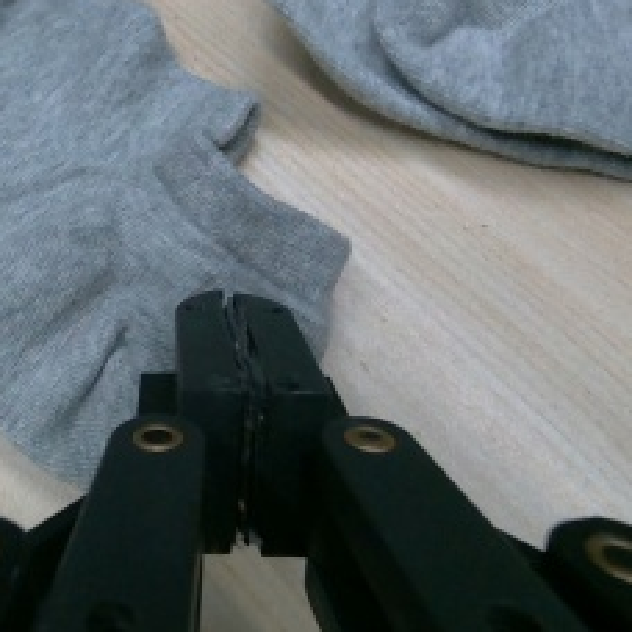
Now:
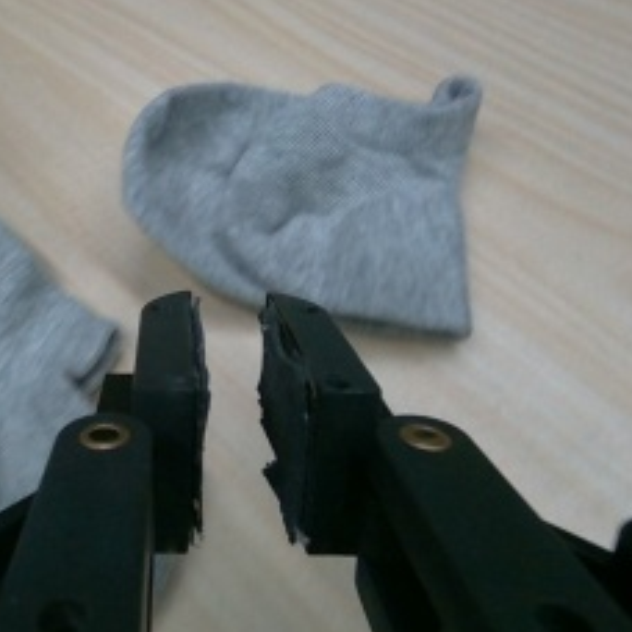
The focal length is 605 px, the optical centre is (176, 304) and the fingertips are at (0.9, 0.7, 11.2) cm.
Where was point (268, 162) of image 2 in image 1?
out of view
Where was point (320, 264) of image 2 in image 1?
[494, 78]
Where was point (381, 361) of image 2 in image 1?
[560, 200]
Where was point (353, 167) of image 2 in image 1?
out of view
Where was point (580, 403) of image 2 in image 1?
out of view
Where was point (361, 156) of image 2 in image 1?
out of view
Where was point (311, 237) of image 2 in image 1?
[478, 50]
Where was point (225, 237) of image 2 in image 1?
[380, 39]
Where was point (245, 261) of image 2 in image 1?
[405, 66]
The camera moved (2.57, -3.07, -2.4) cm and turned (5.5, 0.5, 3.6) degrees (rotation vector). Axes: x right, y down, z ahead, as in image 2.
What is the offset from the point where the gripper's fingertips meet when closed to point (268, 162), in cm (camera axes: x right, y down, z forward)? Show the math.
In image 1: out of view, so can't triangulate
Depth by eye ~ 16.4 cm
Right of the camera = (x - centre x) * depth / focal length = (268 - 176) * 16.4 / 605 = 2.5 cm
Down from the camera = (y - centre y) * depth / focal length = (162 - 304) * 16.4 / 605 = -3.8 cm
From the fingertips = (right, down, depth) - fingertips = (2.5, -3.8, 16.4) - (0.9, 0.7, 11.2) = (1.6, -4.5, 5.2) cm
Would closing now pinch that exact spot? no
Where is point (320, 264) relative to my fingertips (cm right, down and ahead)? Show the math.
In image 1: (494, 78)
Lens distortion: small
Corrected for the turn = (494, 78) rotated by (-5.5, -0.5, -3.6) degrees = (465, 124)
Disparity in x = 465 - 320 = 145 px
Pixels from centre = 465 - 176 = 289 px
Depth = (focal length * move right - pixels from centre * move ahead) / disparity = (605 * 2.57 - 289 * (-2.4)) / 145 = (1554.85 - (-693.6)) / 145 = 2248.45 / 145 = 15.5 cm
Right of the camera = (x - centre x) * depth / focal length = (320 - 176) * 15.5 / 605 = 3.7 cm
Down from the camera = (y - centre y) * depth / focal length = (264 - 304) * 15.5 / 605 = -1.0 cm
From the fingertips = (right, down, depth) - fingertips = (3.7, -1.0, 15.5) - (0.9, 0.7, 11.2) = (2.8, -1.7, 4.3) cm
Would closing now pinch that exact spot? no
